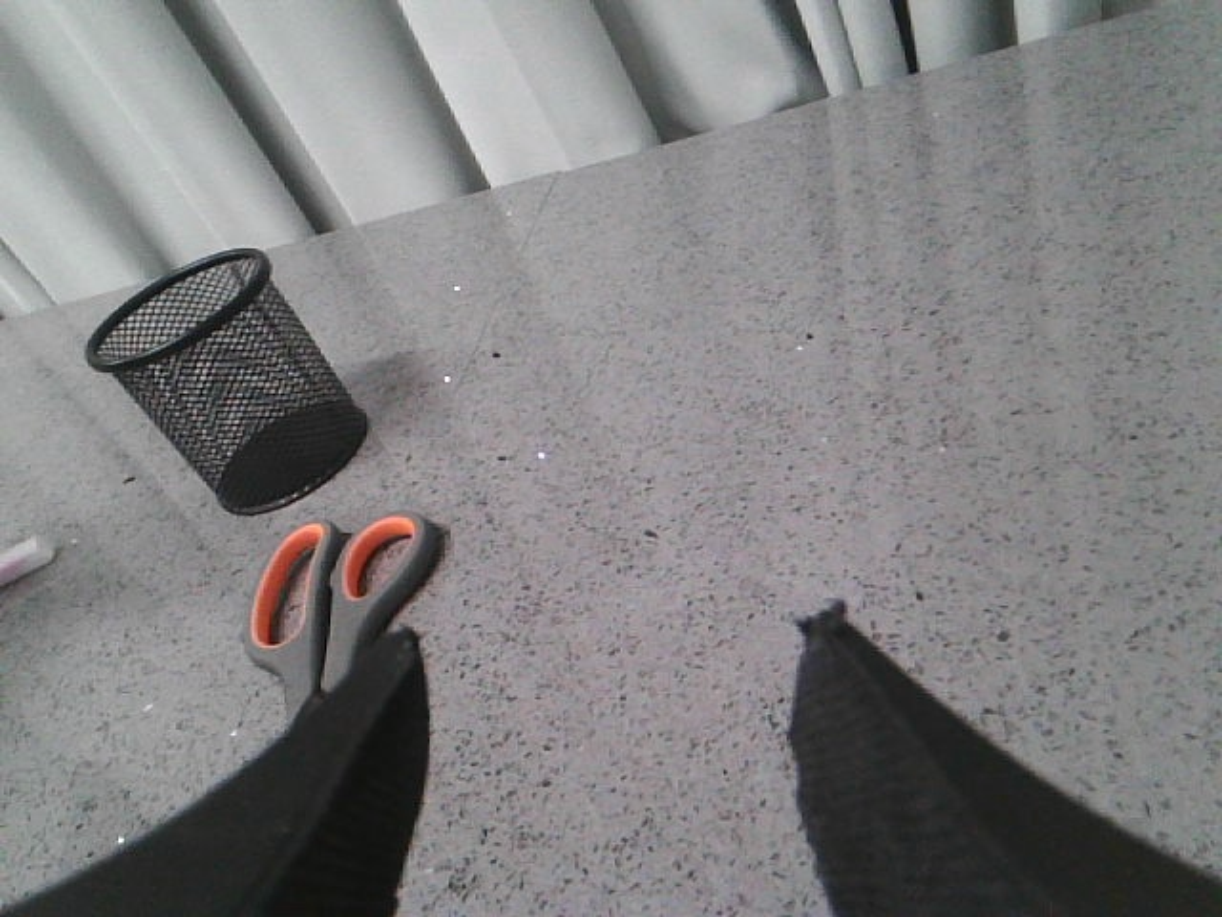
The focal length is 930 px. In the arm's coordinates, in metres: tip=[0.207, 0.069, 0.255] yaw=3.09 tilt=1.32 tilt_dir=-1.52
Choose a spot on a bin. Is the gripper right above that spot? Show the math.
Bin: at (226, 379)
Where the gripper would land: below the picture
Gap right in the picture ≈ -0.208 m
Gap up in the picture ≈ 0.281 m
Picture right, in the arm's axes = (cos(yaw), sin(yaw)) = (cos(3.09), sin(3.09)) = (-0.999, 0.052)
Picture up, in the arm's axes = (-sin(yaw), cos(yaw)) = (-0.052, -0.999)
Move = gap right × picture right + gap up × picture up = -0.208 × (-0.999, 0.052) + 0.281 × (-0.052, -0.999) = (0.193, -0.292) m
New position = tip + move = (0.207, 0.069) + (0.193, -0.292) = (0.400, -0.223) m
Length of the move = √(0.193² + (-0.292)²) = 0.350 m
Lined up (within 0.02 m)? 0.350 ≥ 0.02, so no
